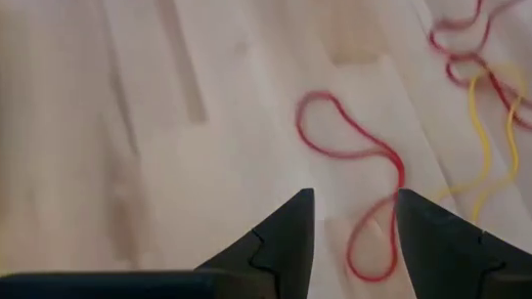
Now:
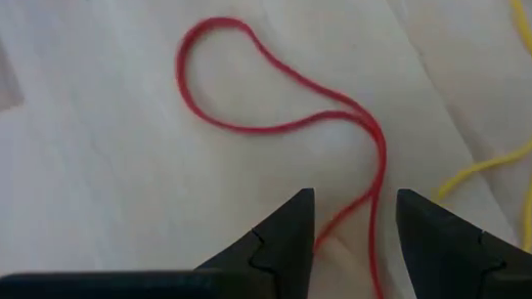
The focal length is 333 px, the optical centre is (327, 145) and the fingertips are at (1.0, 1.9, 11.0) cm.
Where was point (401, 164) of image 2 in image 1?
[411, 184]
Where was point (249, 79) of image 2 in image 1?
[333, 127]
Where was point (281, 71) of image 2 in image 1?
[350, 124]
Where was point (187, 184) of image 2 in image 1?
[297, 181]
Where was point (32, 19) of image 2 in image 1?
[218, 78]
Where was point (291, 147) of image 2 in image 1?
[354, 169]
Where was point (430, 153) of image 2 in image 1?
[426, 180]
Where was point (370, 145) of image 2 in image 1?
[395, 172]
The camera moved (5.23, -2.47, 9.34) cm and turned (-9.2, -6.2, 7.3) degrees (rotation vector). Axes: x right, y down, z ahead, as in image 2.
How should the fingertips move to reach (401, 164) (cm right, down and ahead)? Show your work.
Same point in image 1: (411, 184)
Lens distortion: small
Corrected for the turn = (411, 184) rotated by (9.2, 6.2, -7.3) degrees = (451, 117)
Shift in x = 451 - 401 = 50 px
Pixels from centre = 451 - 327 = 124 px
Depth = (focal length * move right - pixels from centre * move ahead) / shift = (333 * 5.23 - 124 * 9.34) / 50 = (1741.59 - 1158.16) / 50 = 583.43 / 50 = 11.7 cm
Right of the camera = (x - centre x) * depth / focal length = (401 - 327) * 11.7 / 333 = 2.6 cm
Down from the camera = (y - centre y) * depth / focal length = (164 - 145) * 11.7 / 333 = 0.7 cm
Offset = (right, down, depth) - fingertips = (2.6, 0.7, 11.7) - (1.0, 1.9, 11.0) = (1.6, -1.2, 0.7) cm
If I closed now, would that point be between the fingertips? maybe
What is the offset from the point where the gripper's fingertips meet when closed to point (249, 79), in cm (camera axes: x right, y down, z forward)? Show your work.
Same point in image 1: (333, 127)
Lens distortion: small
Corrected for the turn = (333, 127) rotated by (9.2, 6.2, -7.3) degrees = (364, 69)
Shift in x = 364 - 249 = 115 px
Pixels from centre = 364 - 327 = 37 px
Depth = (focal length * move right - pixels from centre * move ahead) / shift = (333 * 5.23 - 37 * 9.34) / 115 = (1741.59 - 345.58) / 115 = 1396.01 / 115 = 12.1 cm
Right of the camera = (x - centre x) * depth / focal length = (249 - 327) * 12.1 / 333 = -2.8 cm
Down from the camera = (y - centre y) * depth / focal length = (79 - 145) * 12.1 / 333 = -2.4 cm
Offset = (right, down, depth) - fingertips = (-2.8, -2.4, 12.1) - (1.0, 1.9, 11.0) = (-3.8, -4.3, 1.1) cm
If I closed now, would that point be between the fingertips? no
